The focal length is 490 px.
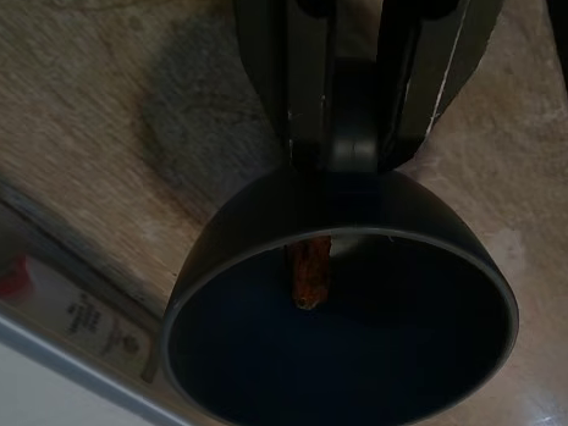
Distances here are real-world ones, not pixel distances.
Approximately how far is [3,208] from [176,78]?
78 mm

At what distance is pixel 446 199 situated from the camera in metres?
0.186

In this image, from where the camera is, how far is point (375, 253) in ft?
0.564

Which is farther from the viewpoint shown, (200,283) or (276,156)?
(276,156)

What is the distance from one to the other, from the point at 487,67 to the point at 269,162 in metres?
0.076

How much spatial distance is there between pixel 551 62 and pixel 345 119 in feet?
0.322

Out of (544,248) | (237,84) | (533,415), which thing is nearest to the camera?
(237,84)

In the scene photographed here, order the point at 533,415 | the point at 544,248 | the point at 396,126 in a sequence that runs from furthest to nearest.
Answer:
the point at 533,415 → the point at 544,248 → the point at 396,126

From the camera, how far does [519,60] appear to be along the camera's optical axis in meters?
0.150

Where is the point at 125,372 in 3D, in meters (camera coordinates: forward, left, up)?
(0.191, 0.063, -0.063)

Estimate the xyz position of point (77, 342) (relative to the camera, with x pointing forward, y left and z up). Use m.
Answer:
(0.175, 0.074, -0.047)

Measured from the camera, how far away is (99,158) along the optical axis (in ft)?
0.534

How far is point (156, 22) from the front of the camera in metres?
0.136

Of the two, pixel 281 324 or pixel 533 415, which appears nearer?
pixel 281 324

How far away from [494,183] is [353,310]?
0.072 m

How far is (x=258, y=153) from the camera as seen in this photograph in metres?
0.167

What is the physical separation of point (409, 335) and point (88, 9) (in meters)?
0.135

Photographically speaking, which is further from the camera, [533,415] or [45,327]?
[533,415]

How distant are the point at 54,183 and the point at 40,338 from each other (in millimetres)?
52

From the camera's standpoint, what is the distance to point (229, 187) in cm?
17.5

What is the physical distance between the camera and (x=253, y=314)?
0.164 metres

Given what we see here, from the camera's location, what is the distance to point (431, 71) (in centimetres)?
7.2

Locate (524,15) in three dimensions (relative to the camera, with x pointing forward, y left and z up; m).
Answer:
(0.141, -0.070, 0.057)
